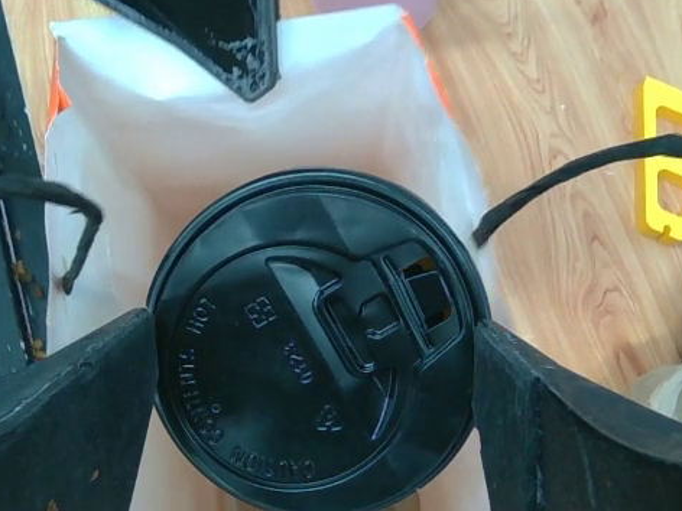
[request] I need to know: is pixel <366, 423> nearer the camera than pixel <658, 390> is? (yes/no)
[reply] Yes
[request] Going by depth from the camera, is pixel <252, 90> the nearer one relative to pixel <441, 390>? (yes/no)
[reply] No
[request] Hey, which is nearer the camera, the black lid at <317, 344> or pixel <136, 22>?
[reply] The black lid at <317, 344>
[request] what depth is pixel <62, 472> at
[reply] Around 4 inches
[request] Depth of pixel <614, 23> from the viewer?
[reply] Around 21 inches
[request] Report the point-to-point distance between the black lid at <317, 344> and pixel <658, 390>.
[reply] Around 12 inches
